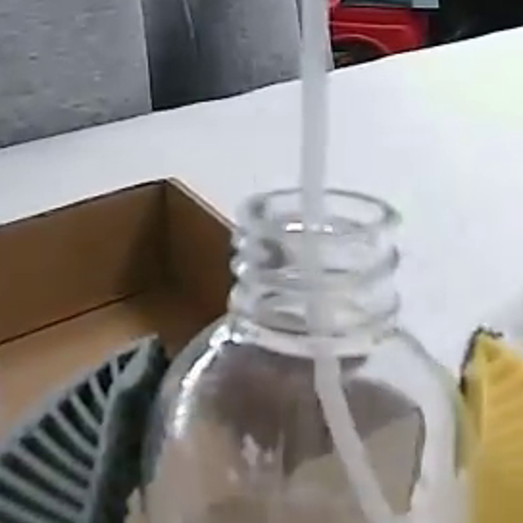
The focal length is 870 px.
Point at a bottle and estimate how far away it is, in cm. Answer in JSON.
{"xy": [304, 435], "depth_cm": 10.4}
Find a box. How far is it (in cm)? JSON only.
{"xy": [99, 273], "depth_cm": 35.0}
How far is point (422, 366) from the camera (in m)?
0.11
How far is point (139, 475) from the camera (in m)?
0.11
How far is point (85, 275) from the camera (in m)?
0.35
